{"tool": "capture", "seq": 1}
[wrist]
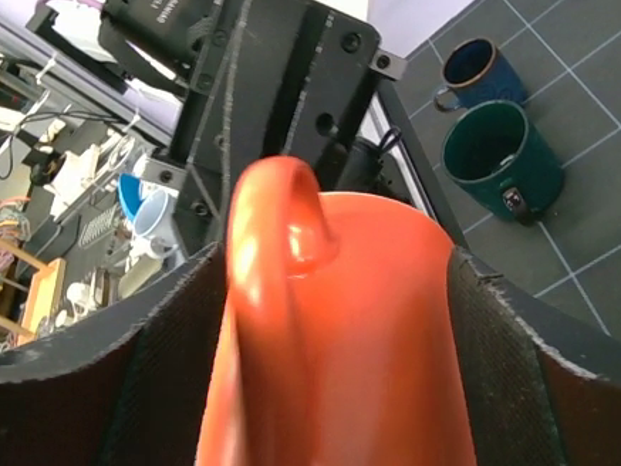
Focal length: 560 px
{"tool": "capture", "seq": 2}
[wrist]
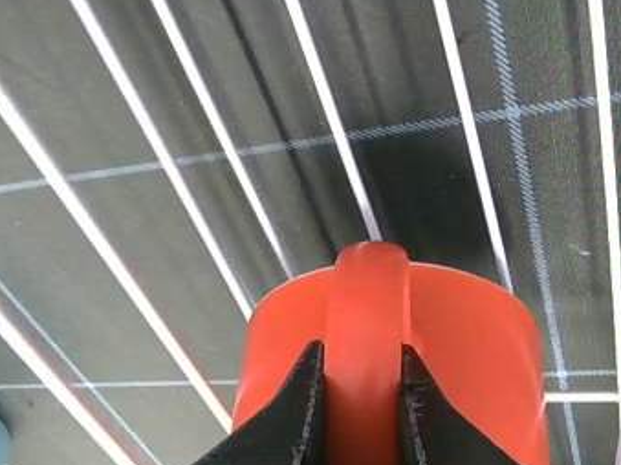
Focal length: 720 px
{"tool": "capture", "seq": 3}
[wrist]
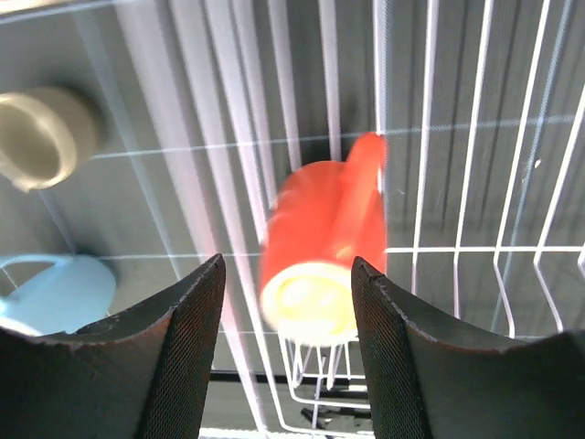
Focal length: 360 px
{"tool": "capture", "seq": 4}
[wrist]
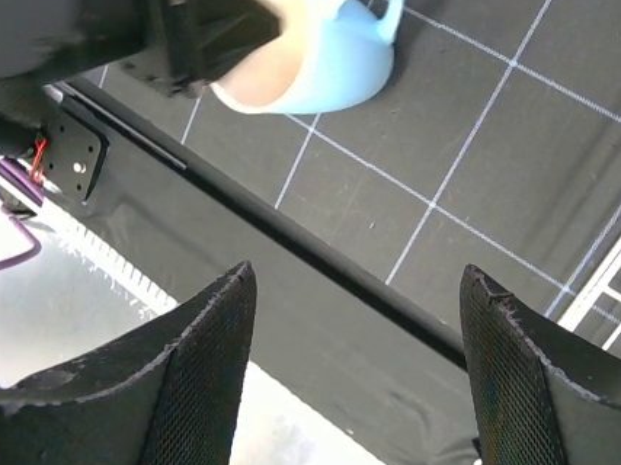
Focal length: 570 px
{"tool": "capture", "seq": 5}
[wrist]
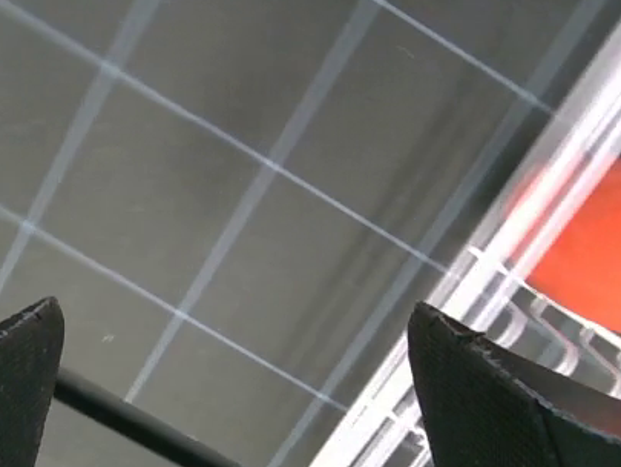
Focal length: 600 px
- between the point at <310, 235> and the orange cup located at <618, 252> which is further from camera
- The point at <310, 235> is further.
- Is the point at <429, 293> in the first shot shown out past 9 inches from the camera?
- no
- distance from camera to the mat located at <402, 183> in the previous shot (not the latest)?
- About 15.8 inches.
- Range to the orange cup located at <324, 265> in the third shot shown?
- 7.0 inches.
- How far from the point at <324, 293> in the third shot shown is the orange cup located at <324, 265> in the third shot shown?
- roughly 0.7 inches
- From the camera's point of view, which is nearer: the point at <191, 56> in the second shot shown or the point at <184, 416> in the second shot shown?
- The point at <191, 56> in the second shot shown is nearer the lens.
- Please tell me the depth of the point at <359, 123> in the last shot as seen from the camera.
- Approximately 13.9 inches.
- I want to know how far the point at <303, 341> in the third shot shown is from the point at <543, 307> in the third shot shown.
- They're about 10.2 inches apart.
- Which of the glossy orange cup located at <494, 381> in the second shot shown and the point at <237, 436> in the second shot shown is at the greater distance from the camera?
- Probably the glossy orange cup located at <494, 381> in the second shot shown.
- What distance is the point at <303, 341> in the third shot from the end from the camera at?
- Its depth is about 8.1 inches.
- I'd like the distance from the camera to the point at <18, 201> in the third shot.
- 13.8 inches or so.
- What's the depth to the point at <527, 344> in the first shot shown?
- About 3.3 inches.
